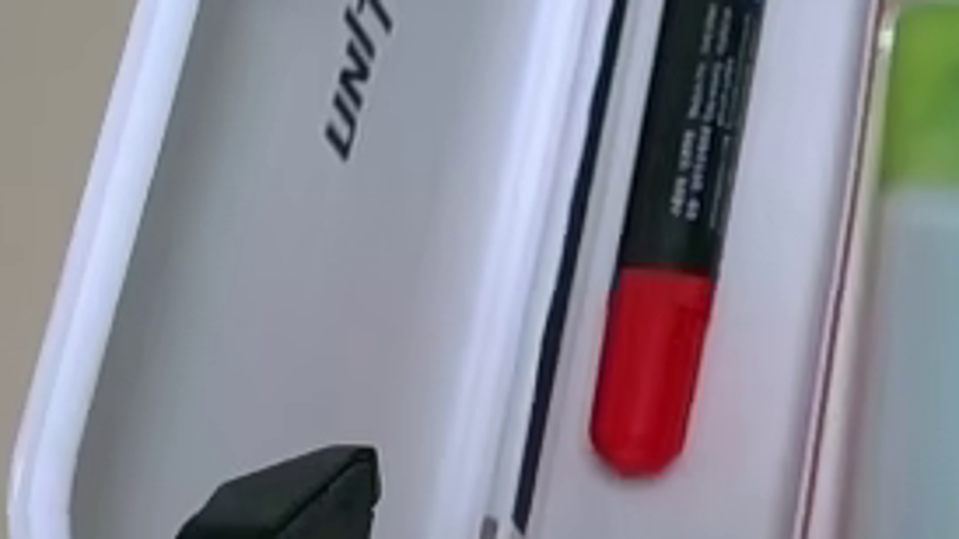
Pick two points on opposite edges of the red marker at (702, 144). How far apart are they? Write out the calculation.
Physical span: about 1.6 cm
Opposite edges: (643, 134), (736, 150)
Span in the image = sqrt((736 - 643)^2 + (150 - 134)^2) = 94 px
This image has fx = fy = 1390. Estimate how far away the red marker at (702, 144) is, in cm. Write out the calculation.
Distance from the camera = focal length * physical span / span in the image = 1390 * 1.6 / 94 = 23.7 cm
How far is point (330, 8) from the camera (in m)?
0.196
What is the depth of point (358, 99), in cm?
20.3
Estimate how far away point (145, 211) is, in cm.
16.0
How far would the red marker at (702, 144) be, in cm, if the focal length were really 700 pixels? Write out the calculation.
Distance from the camera = focal length * physical span / span in the image = 700 * 1.6 / 94 = 11.9 cm
